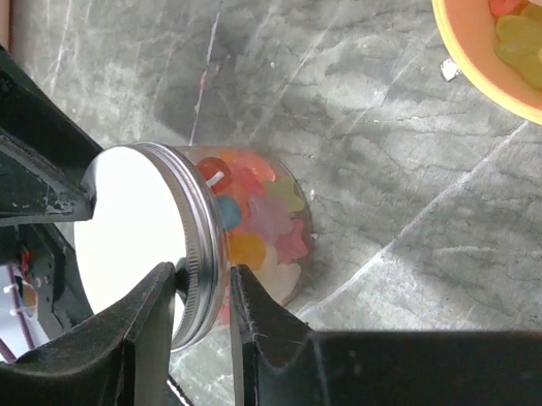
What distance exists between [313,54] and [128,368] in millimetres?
143

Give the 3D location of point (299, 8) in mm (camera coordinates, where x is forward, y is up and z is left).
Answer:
(183, 77, -11)

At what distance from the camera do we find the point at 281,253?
0.587 feet

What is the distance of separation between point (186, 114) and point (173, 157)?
0.09 metres

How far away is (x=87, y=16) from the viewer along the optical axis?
0.30 m

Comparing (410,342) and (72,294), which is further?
(72,294)

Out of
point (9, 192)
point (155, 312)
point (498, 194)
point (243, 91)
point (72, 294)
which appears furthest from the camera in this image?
point (72, 294)

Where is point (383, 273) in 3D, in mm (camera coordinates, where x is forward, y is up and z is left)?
(171, -26, -41)

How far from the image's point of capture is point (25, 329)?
0.48m

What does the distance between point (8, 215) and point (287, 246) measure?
0.11 m

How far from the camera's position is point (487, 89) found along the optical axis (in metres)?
0.10

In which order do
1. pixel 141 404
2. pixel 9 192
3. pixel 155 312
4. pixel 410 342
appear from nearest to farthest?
pixel 410 342 < pixel 141 404 < pixel 155 312 < pixel 9 192

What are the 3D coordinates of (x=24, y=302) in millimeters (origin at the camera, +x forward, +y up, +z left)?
(475, -112, 279)

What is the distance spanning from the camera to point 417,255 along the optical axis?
0.16m

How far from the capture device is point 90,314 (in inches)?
14.20

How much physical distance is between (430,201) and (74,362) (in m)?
0.12

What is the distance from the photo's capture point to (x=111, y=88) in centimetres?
29.4

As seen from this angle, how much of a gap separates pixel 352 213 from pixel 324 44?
0.07 metres

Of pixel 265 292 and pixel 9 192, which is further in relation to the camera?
pixel 9 192

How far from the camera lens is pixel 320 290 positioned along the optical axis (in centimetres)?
19.2

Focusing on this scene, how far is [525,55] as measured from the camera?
11.3cm

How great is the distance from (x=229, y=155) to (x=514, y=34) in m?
0.11

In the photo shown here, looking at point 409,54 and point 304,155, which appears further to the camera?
point 304,155
